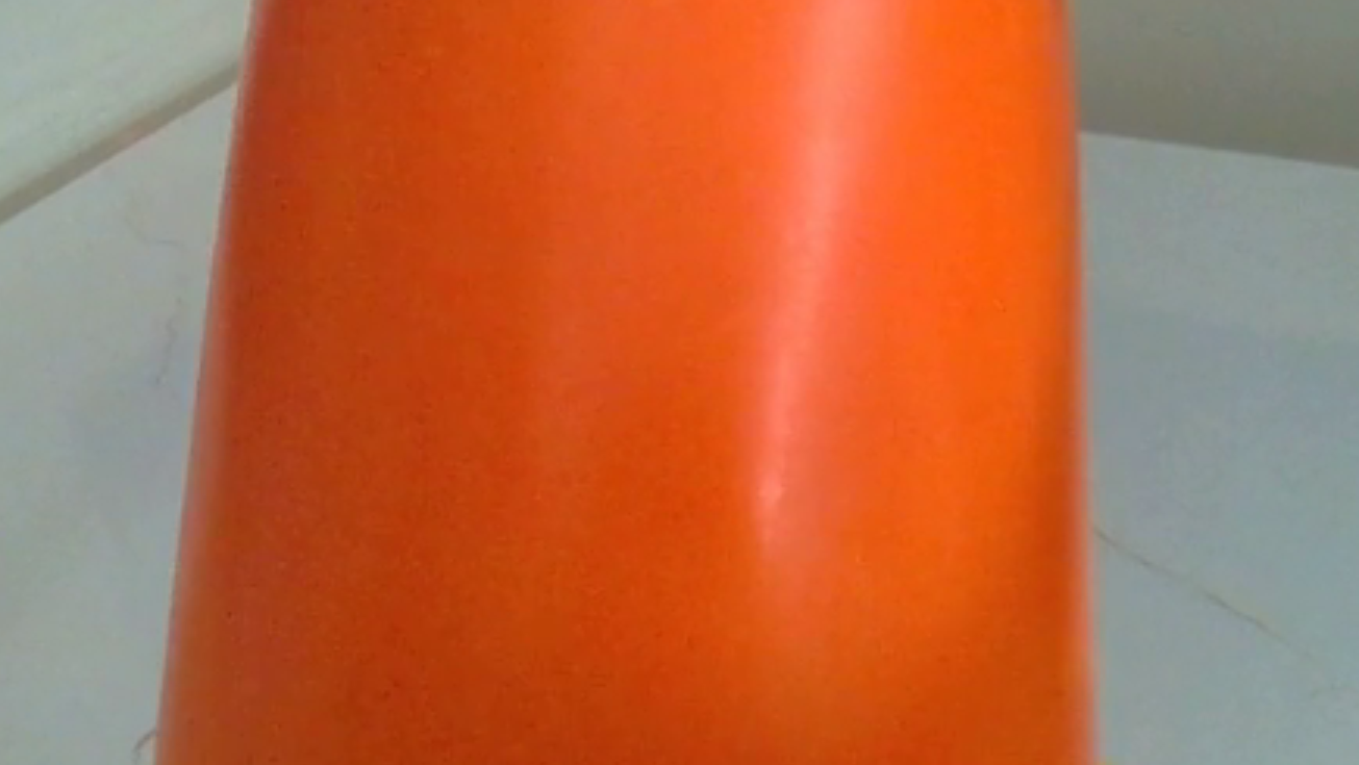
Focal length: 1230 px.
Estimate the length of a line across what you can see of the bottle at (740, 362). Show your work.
Physical size ≈ 4.7 cm
Endpoints: (204, 362), (1079, 362)
Size in pixels = 1079 - 204 = 875 px
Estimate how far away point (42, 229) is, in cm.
50.2
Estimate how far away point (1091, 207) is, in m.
0.507
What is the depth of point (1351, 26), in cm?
55.4
